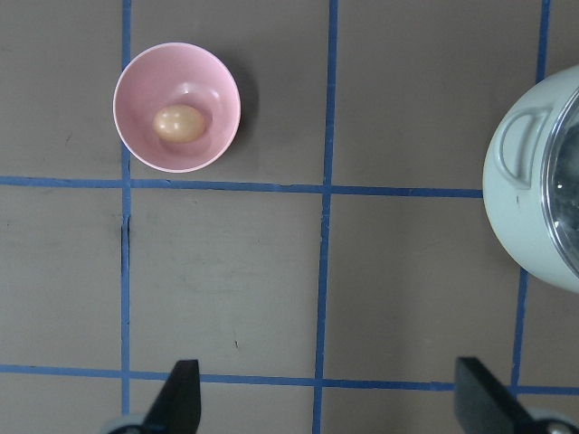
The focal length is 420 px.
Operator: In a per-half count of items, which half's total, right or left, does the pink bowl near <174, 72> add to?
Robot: left
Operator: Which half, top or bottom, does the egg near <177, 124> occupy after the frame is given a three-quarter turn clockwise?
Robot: bottom
